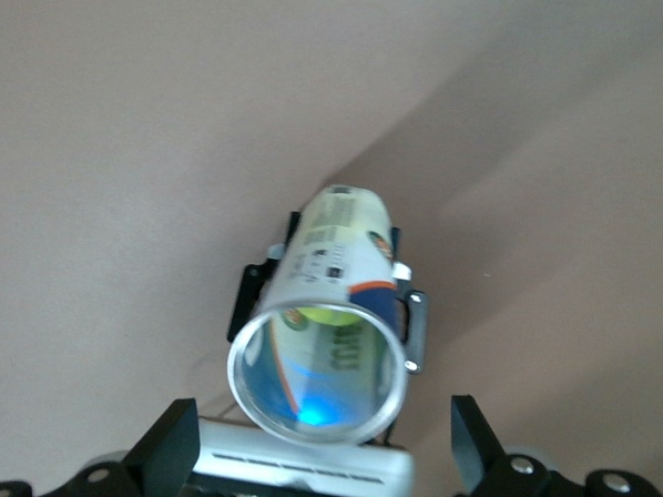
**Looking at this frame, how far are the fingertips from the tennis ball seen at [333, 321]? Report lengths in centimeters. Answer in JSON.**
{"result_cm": 11.0}

